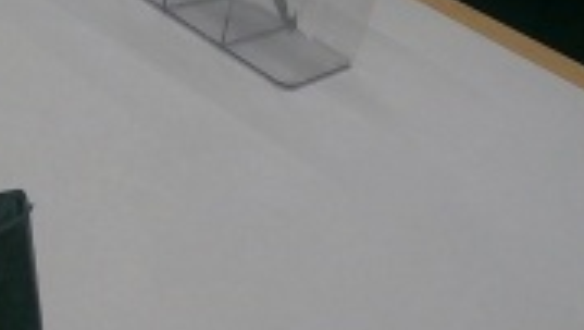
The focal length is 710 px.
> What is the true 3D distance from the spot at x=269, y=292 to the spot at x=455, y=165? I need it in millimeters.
I'd say 129 mm.
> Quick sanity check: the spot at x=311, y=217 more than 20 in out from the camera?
no
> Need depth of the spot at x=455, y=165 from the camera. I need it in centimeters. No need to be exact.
I'd say 32 cm.
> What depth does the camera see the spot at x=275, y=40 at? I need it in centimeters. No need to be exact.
About 32 cm.
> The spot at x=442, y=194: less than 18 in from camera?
yes
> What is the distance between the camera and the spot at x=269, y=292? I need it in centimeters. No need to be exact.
It's about 22 cm away.
